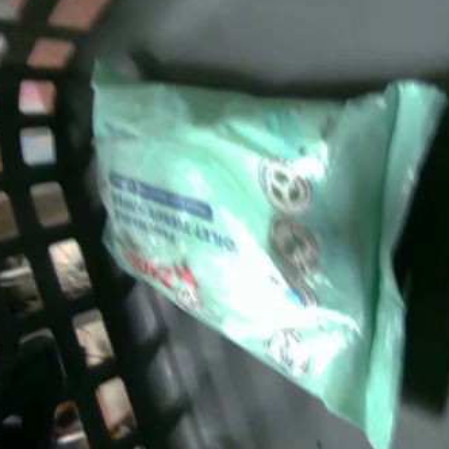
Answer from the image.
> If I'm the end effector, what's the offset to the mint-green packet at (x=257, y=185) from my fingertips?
Left by 0.1 centimetres, up by 3.1 centimetres and forward by 2.4 centimetres
